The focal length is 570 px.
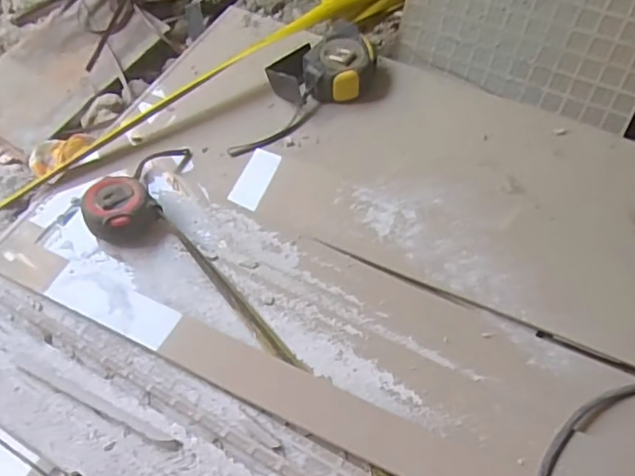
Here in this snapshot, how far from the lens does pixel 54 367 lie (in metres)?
0.441

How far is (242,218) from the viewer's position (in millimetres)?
565

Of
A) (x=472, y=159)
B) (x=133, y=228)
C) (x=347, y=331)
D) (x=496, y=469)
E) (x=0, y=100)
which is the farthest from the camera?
(x=0, y=100)

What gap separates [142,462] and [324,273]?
0.213 meters

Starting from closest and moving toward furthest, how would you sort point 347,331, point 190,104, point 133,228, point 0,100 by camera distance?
point 347,331
point 133,228
point 190,104
point 0,100

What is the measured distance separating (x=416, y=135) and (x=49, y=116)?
515 millimetres

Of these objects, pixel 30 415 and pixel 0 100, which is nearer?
pixel 30 415

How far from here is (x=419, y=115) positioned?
0.661 meters

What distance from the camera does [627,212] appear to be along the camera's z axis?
0.568 meters

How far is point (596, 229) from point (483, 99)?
20.4cm

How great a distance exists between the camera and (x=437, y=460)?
415 mm

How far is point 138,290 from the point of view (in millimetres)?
500

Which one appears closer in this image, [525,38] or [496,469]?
[496,469]

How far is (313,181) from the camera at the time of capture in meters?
0.602

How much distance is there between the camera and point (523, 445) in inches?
16.59

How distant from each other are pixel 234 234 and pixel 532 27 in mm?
418

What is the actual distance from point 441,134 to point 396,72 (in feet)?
0.356

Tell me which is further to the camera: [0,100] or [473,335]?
[0,100]

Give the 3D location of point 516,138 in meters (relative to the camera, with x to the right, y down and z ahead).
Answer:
(0.219, -0.109, 0.630)

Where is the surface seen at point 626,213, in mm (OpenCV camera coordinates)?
(305, -25, 567)

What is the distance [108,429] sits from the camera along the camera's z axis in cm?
41.6

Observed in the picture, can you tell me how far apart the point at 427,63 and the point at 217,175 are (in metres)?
0.304

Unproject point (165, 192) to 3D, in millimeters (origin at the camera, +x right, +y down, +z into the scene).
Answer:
(-153, -46, 579)
